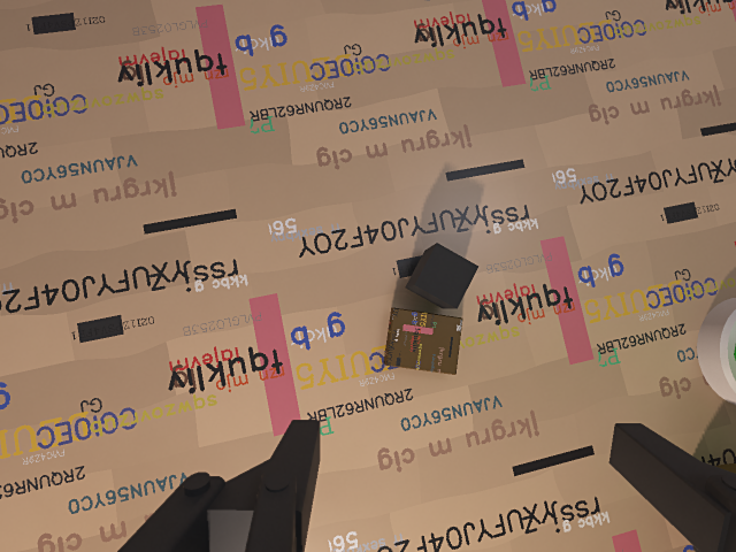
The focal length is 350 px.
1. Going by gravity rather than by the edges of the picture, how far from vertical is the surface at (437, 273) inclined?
about 90 degrees
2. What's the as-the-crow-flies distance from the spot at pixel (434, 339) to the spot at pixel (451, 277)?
about 1.9 in
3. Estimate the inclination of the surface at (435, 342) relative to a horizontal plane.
about 0 degrees
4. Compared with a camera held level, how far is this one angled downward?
about 83 degrees
